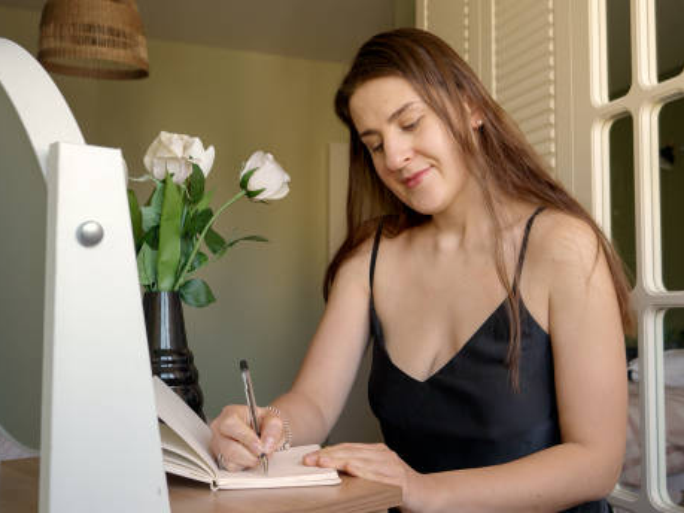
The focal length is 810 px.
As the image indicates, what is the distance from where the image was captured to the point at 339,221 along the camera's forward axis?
5.31 meters

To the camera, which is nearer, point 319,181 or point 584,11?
point 584,11

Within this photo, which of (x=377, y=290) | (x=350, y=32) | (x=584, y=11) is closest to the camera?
(x=377, y=290)

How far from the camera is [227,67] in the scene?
5.20 metres

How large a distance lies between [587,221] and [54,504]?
102cm

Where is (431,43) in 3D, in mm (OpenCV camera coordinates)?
(150, -355, 1357)

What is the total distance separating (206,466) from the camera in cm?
72

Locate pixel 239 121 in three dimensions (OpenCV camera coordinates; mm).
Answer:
(-648, -852, 5183)

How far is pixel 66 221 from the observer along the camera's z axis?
1.52ft

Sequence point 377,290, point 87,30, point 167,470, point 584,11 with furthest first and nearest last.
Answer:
1. point 87,30
2. point 584,11
3. point 377,290
4. point 167,470

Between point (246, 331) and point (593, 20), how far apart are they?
3756 mm

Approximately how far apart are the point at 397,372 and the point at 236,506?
71cm

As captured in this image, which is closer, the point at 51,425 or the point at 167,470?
the point at 51,425

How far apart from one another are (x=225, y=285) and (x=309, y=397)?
3.82m

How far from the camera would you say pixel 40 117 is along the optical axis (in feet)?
1.55

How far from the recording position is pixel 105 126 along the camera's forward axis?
482 cm

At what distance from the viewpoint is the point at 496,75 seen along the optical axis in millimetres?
2126

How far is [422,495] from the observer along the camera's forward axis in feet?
2.87

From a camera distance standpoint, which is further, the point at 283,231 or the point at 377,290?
the point at 283,231

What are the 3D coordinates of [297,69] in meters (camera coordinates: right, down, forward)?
(-0.29, -1.23, 5.37)

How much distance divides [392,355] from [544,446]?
0.30 m

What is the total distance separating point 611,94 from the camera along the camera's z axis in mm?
1714

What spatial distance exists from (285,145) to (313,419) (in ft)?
13.5
